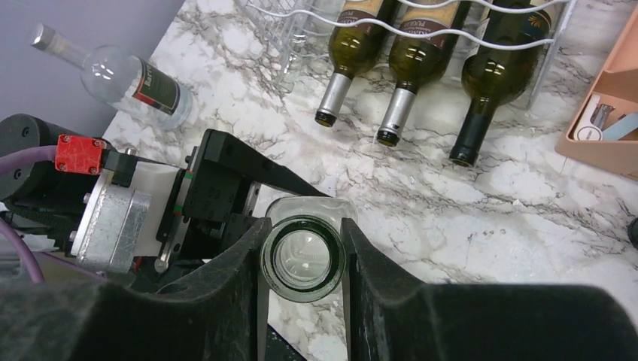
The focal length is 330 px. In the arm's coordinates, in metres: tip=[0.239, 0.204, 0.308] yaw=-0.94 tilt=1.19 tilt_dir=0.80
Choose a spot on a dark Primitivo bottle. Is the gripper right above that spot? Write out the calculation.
Dark Primitivo bottle: pixel (357, 40)
Where the gripper would land: (406, 256)
Error right in the image ≈ -0.029 m
Error up in the image ≈ 0.267 m
Image right, in the arm's axes = (cos(yaw), sin(yaw)) = (cos(-0.94), sin(-0.94)) = (0.590, -0.808)
Image up, in the arm's axes = (-sin(yaw), cos(yaw)) = (0.808, 0.590)
Move = error right × image right + error up × image up = -0.029 × (0.590, -0.808) + 0.267 × (0.808, 0.590) = (0.199, 0.181) m
Goal = tip + move = (0.239, 0.204) + (0.199, 0.181) = (0.438, 0.385) m
Length of the move = √(0.199² + 0.181²) = 0.269 m
Lined up (within 0.02 m)? 0.269 ≥ 0.02, so no
